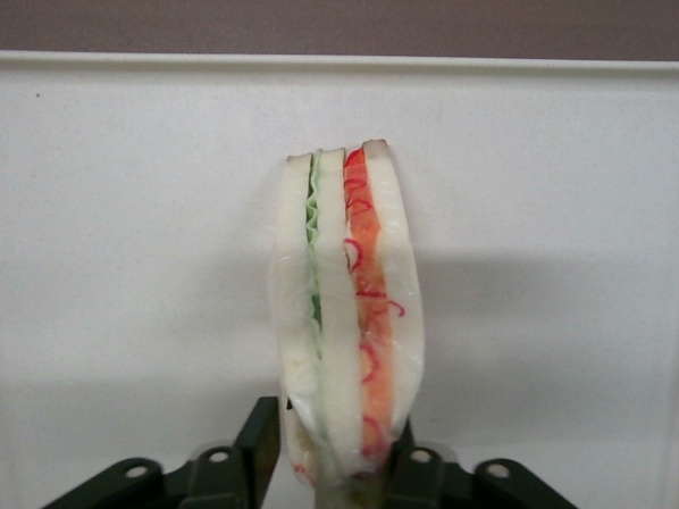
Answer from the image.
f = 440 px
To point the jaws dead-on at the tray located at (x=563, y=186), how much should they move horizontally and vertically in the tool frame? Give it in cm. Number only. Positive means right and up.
(10.8, 8.7)
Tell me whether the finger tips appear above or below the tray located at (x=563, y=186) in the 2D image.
below
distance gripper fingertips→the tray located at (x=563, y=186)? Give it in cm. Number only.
15.3
